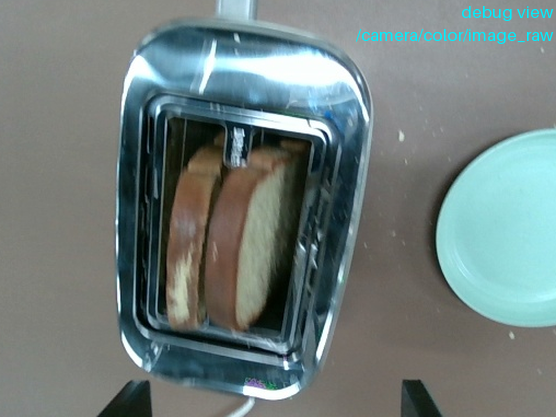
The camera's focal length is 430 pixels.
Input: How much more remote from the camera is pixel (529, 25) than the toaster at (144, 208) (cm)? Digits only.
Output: 9.7
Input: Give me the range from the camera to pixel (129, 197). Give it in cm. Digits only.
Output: 27.3
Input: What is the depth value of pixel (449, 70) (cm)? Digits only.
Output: 39.1
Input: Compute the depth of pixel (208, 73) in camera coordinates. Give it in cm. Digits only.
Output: 24.4
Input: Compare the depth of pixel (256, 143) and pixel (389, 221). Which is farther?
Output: pixel (389, 221)
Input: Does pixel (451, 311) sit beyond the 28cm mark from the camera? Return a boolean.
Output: true
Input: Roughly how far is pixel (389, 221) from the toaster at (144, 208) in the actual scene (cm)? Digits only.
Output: 25.8
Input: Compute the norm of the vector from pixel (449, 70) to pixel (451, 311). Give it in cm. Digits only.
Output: 25.1
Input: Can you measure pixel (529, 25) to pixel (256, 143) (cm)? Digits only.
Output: 29.0
